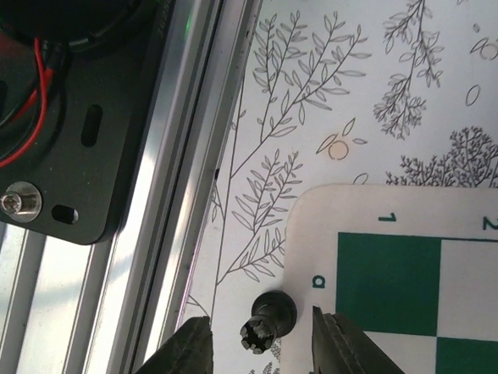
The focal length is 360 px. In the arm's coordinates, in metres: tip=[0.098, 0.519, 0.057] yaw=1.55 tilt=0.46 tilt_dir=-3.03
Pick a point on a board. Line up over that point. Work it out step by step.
Board: pixel (471, 273)
Spot straight below the gripper: (279, 296)
Offset right in the picture ≈ 0.071 m
Offset up in the picture ≈ 0.008 m
Picture right, in the arm's axes = (cos(yaw), sin(yaw)) = (cos(1.55), sin(1.55)) = (0.021, 1.000)
Picture up, in the arm's axes = (-sin(yaw), cos(yaw)) = (-1.000, 0.021)
Move = offset right × picture right + offset up × picture up = 0.071 × (0.021, 1.000) + 0.008 × (-1.000, 0.021) = (-0.007, 0.071) m
Target = tip + move = (0.098, 0.519) + (-0.007, 0.071) = (0.091, 0.590) m
Length of the move = √((-0.007)² + 0.071²) = 0.071 m
Already lined up (within 0.02 m)? 0.071 ≥ 0.02, so no
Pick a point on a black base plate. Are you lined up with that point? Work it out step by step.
Black base plate: pixel (77, 164)
Spot straight below the gripper: (279, 296)
Offset right in the picture ≈ -0.075 m
Offset up in the picture ≈ 0.051 m
Picture right, in the arm's axes = (cos(yaw), sin(yaw)) = (cos(1.55), sin(1.55)) = (0.021, 1.000)
Picture up, in the arm's axes = (-sin(yaw), cos(yaw)) = (-1.000, 0.021)
Move = offset right × picture right + offset up × picture up = -0.075 × (0.021, 1.000) + 0.051 × (-1.000, 0.021) = (-0.053, -0.074) m
Target = tip + move = (0.098, 0.519) + (-0.053, -0.074) = (0.045, 0.445) m
Length of the move = √((-0.053)² + (-0.074)²) = 0.091 m
Lined up (within 0.02 m)? 0.091 ≥ 0.02, so no
